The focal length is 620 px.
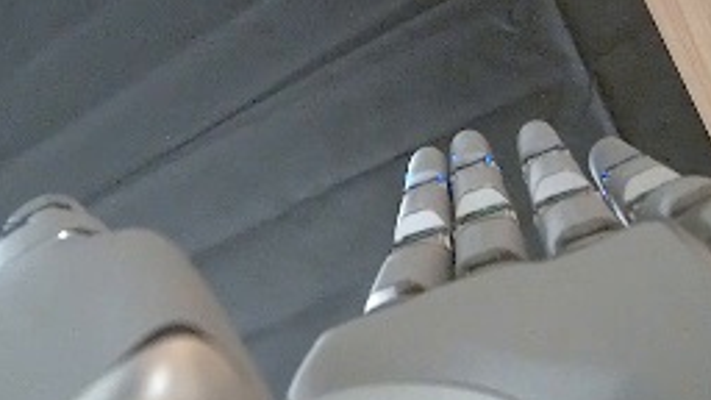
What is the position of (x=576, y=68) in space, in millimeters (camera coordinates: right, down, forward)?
(199, -110, 530)

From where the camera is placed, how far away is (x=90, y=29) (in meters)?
0.651

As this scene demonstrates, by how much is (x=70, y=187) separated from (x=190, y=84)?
0.158 meters

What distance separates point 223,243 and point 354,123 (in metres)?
0.165

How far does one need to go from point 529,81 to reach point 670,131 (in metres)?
0.127

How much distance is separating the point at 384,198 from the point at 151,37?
286 mm

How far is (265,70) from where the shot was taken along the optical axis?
0.603 m

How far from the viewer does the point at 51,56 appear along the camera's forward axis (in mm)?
662

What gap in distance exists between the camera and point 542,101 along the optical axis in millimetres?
538

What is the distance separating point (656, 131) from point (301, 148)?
32.2 centimetres

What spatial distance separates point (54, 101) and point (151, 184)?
0.140 meters

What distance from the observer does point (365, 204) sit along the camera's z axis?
1.905 ft

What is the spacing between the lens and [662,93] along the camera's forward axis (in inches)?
20.25

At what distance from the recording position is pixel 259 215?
0.606m

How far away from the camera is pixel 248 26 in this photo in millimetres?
606

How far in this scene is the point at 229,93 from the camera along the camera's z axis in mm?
613

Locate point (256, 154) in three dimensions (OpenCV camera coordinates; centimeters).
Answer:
(-9.3, -4.4, 60.6)

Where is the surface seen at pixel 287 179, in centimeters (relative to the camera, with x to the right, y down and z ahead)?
(-6.3, -2.2, 59.8)
